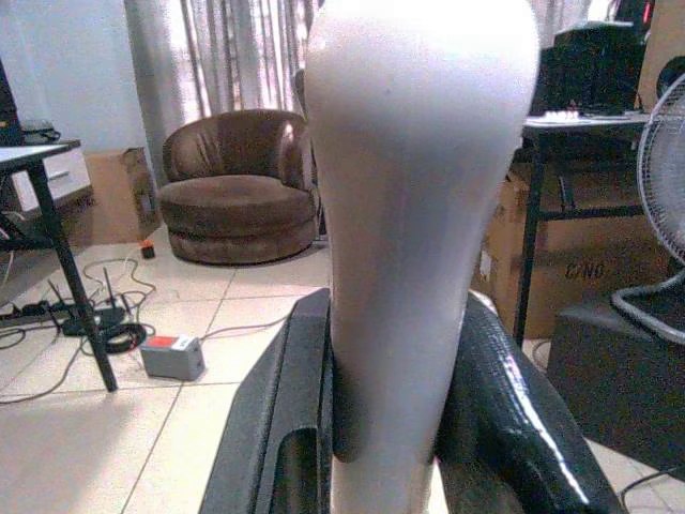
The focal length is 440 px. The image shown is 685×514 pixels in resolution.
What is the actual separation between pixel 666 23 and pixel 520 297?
704mm

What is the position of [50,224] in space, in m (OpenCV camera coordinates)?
(-0.664, -0.070, 0.962)

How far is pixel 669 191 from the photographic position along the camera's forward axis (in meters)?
0.737

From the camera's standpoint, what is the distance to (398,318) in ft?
0.197

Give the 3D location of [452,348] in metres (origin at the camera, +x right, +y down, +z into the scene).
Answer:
(0.016, 0.014, 0.066)

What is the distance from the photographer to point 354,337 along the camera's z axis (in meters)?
0.065

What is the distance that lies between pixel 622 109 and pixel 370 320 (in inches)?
48.94

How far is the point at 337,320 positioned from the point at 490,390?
0.080 feet

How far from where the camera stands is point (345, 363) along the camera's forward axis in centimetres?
6.9

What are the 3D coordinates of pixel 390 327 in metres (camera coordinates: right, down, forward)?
(0.006, 0.010, 0.061)

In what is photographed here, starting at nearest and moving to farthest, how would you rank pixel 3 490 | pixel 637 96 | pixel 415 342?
pixel 415 342
pixel 3 490
pixel 637 96

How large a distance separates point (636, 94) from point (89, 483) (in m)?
1.531

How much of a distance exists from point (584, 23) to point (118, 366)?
1.675m

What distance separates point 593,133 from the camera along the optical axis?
1.004 m

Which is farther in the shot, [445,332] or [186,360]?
[186,360]

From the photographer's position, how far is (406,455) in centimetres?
7.5

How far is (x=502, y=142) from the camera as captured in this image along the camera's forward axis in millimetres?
63

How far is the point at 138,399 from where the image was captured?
3.604ft

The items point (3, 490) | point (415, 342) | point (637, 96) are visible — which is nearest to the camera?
point (415, 342)

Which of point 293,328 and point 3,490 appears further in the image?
point 3,490

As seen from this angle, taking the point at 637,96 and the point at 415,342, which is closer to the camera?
the point at 415,342

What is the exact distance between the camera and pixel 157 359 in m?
1.161
